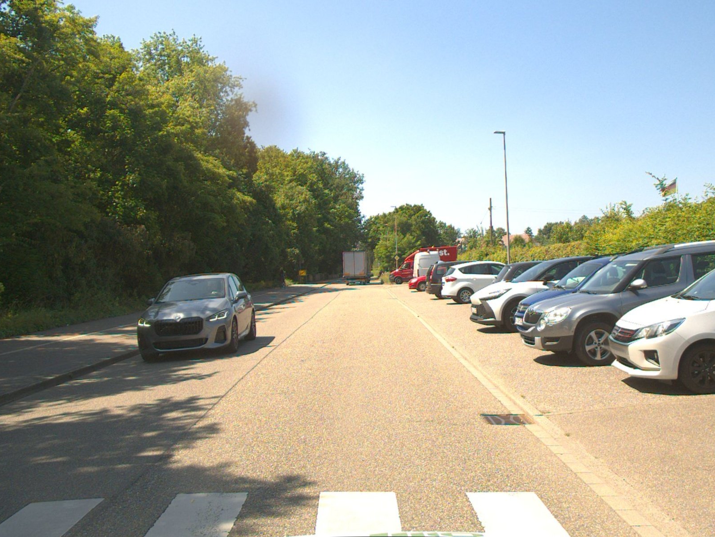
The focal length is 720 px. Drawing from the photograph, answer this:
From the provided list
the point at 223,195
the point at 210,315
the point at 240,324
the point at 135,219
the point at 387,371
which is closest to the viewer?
the point at 387,371

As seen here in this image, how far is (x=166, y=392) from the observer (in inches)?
387

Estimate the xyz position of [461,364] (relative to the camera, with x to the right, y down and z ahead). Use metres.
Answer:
(1.72, 1.51, 11.81)

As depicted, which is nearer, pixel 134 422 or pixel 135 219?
pixel 134 422

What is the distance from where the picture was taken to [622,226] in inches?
981

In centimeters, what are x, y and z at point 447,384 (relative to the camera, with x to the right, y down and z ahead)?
(124, 152, 988)

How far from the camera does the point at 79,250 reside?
27.7 metres

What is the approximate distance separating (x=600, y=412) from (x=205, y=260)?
40.1 m

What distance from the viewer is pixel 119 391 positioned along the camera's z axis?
10.2 metres

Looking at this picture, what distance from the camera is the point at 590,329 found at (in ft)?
35.1

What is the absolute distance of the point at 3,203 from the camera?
76.8 feet

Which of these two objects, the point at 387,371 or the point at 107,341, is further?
the point at 107,341

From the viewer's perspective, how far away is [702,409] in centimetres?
711

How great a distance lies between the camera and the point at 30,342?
1741 cm

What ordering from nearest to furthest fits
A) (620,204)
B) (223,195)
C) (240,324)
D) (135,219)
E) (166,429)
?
1. (166,429)
2. (240,324)
3. (620,204)
4. (135,219)
5. (223,195)

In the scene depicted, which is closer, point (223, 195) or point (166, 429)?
point (166, 429)

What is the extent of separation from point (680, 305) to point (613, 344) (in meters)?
0.99

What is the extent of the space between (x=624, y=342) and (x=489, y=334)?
7.27m

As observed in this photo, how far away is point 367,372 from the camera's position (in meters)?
11.0

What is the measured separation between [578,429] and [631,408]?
37.1 inches

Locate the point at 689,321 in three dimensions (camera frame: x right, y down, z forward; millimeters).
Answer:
(3832, 583, 8182)

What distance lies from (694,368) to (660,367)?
0.37 metres

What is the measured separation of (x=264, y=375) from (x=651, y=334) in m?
5.44
